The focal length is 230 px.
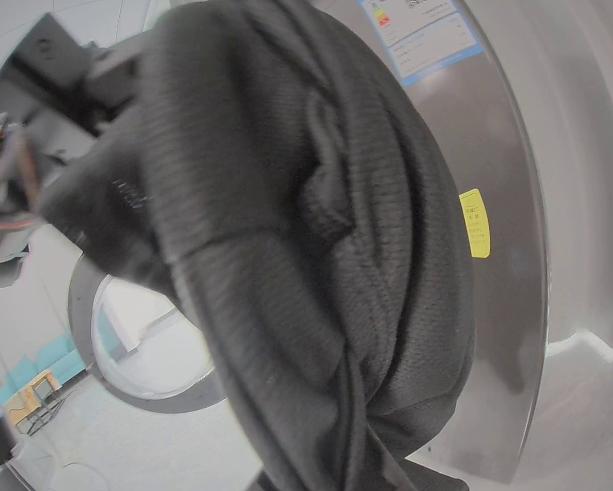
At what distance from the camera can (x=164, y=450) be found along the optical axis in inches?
22.08

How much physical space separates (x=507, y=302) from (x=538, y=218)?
0.077 metres

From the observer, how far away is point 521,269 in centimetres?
13.5

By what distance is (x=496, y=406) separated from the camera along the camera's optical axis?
174 mm

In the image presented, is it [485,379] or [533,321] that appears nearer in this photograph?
[533,321]

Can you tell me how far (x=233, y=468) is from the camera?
46.3 centimetres

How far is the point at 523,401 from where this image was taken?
0.147 m

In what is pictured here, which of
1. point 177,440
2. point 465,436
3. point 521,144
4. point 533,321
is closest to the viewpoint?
point 521,144

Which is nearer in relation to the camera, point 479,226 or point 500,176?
point 500,176

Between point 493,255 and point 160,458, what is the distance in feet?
3.473

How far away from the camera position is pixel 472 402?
19.9cm

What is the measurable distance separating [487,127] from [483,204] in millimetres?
56

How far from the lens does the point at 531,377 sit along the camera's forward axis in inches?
5.47

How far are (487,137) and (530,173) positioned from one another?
0.129 feet

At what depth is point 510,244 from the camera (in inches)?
5.43

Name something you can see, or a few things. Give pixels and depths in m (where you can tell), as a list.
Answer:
- black garment (301,208)
- washing machine (480,165): 0.140 m

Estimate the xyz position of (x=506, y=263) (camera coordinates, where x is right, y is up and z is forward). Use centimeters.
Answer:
(15.8, -0.9, 14.4)

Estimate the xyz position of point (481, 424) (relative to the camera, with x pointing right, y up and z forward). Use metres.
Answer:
(0.231, -0.230, 0.194)
